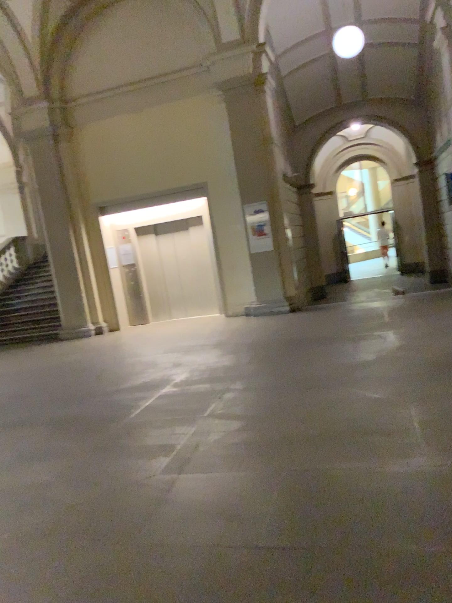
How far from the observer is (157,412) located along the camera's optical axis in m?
4.37

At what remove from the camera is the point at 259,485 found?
8.99 feet

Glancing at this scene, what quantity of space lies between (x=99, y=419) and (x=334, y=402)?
6.71 feet

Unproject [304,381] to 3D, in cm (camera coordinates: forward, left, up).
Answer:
(460, -71, -75)

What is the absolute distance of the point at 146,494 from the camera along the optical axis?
2846mm

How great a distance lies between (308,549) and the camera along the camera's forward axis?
6.98ft

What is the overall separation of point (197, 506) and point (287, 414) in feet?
4.43

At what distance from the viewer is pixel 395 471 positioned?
8.75 feet

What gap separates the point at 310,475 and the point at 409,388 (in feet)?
5.01

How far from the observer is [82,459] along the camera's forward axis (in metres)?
3.53

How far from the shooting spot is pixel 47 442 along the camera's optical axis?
398cm

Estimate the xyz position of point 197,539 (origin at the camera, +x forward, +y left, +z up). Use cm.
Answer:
(232, 14, -111)

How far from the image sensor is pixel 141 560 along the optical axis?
223 centimetres

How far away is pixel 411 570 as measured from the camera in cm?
191

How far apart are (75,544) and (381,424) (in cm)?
201

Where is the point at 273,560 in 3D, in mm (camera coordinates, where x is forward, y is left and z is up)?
(2088, -193, -1091)
